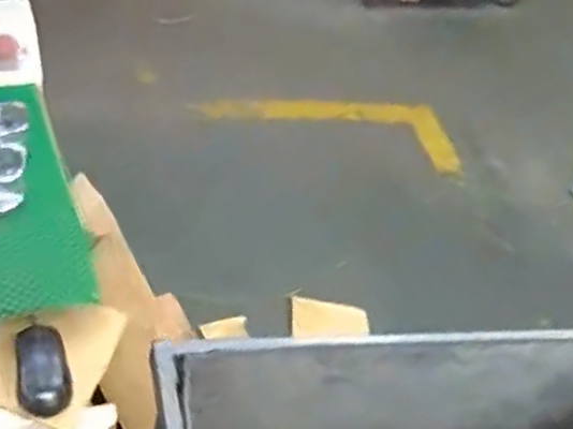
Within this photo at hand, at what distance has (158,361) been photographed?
959 millimetres

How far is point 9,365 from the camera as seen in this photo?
0.85 metres

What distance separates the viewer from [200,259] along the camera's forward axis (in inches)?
84.83

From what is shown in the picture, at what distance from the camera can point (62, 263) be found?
0.92 metres

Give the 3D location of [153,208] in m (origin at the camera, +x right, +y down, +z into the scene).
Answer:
(-0.374, -0.016, 2.120)

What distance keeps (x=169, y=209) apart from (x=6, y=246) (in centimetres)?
124.0

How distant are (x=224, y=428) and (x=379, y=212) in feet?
4.52

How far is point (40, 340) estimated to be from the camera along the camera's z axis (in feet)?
2.84

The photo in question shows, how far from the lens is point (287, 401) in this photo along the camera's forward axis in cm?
109.0

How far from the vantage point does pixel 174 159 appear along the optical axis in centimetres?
225.7

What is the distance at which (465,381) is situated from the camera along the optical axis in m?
1.14

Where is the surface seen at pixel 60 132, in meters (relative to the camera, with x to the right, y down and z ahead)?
(-0.606, -0.220, 1.982)

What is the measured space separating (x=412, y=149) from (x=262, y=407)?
5.191ft

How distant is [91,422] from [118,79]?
5.357 ft

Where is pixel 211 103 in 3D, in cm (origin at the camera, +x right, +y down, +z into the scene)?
(-25.4, -36.9, 254.6)

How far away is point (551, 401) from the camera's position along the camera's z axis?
1237 mm
